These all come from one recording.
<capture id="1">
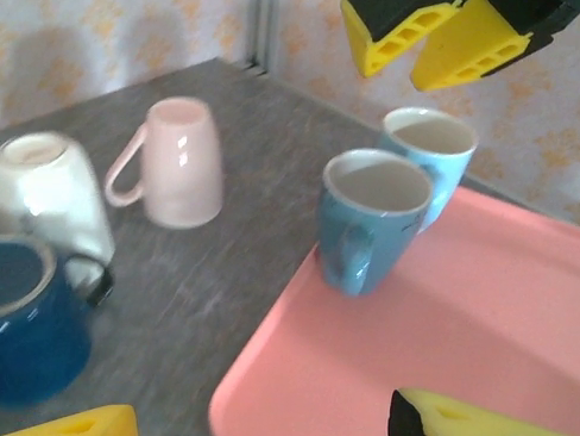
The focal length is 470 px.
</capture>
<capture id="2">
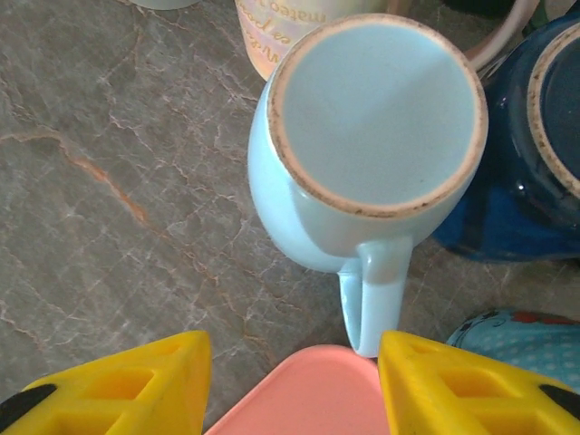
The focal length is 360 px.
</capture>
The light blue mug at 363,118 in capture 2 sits 0.091 meters from the camera.
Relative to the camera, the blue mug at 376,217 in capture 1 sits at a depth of 0.330 meters.
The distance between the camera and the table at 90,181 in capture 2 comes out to 0.195 meters.
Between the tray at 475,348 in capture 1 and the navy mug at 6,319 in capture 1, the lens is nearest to the navy mug.
